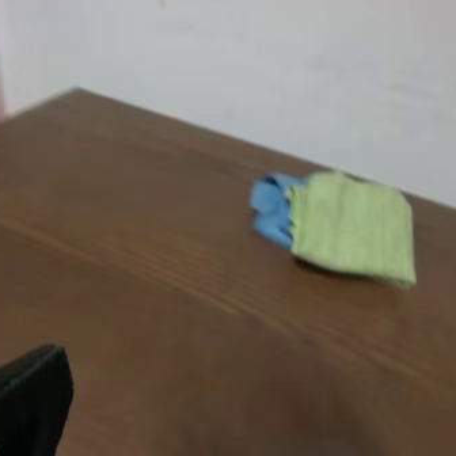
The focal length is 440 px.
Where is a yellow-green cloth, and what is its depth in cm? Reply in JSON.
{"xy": [350, 213], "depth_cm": 51.4}
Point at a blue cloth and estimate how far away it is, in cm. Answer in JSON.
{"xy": [269, 200], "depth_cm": 55.7}
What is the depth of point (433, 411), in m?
0.388
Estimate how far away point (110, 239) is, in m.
0.495
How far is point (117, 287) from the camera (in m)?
0.442
